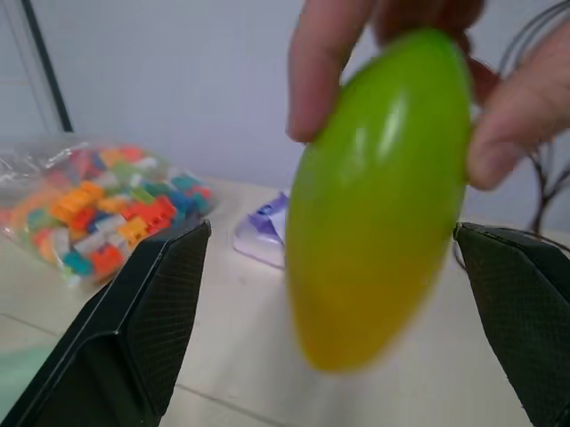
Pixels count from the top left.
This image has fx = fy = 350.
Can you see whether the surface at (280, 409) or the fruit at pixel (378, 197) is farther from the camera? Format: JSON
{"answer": "surface at (280, 409)"}

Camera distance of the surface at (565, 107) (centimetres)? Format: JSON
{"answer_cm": 8.4}

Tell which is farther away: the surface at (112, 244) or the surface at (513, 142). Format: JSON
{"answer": "surface at (112, 244)"}

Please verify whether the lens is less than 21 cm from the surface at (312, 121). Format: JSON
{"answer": true}

